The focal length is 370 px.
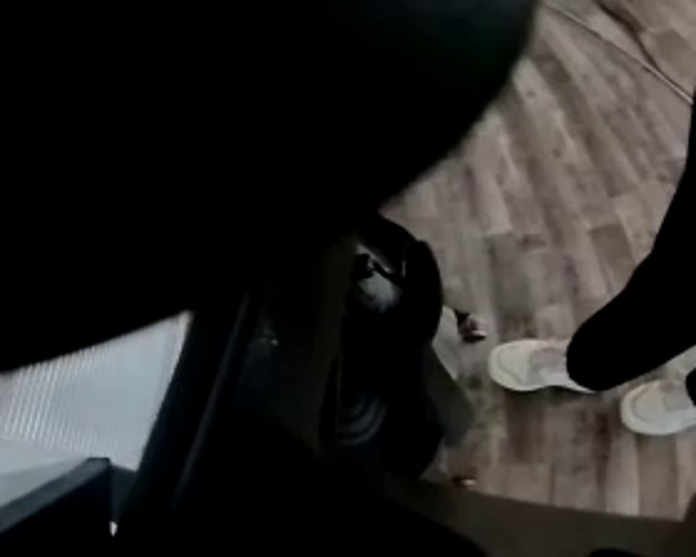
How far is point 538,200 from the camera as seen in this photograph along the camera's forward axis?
3.787 ft

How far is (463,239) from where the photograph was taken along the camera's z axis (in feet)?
3.930

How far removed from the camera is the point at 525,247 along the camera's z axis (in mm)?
1114

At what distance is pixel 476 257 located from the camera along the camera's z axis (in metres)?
1.162

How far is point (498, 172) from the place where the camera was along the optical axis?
1240 mm

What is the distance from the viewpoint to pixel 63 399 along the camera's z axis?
0.802 meters

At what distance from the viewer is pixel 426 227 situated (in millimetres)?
1263

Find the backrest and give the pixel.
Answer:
(23, 8)

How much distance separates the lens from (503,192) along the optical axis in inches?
47.51
